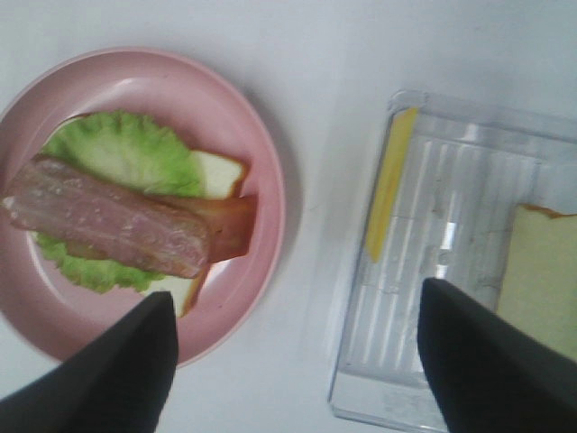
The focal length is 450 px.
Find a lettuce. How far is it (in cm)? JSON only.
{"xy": [119, 146], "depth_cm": 29.3}
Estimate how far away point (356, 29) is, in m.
0.31
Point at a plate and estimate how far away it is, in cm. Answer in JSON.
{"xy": [59, 315], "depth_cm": 31.1}
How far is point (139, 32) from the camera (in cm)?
31.7
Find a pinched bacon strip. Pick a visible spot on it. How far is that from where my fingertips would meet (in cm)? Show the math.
Where the fingertips would meet: pixel (289, 316), depth ~ 12.0 cm
Pinched bacon strip: pixel (52, 198), depth ~ 28.8 cm
Forward = object depth - fingertip depth = 28.8 - 12.0 = 16.8 cm
Right of the fingertips ~ -15.0 cm
Down from the fingertips ~ -3.2 cm
Total distance = sqrt(forward**2 + right**2 + down**2) = sqrt(16.8**2 + (-15.0)**2 + (-3.2)**2) = 22.7 cm
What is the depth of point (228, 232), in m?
0.30
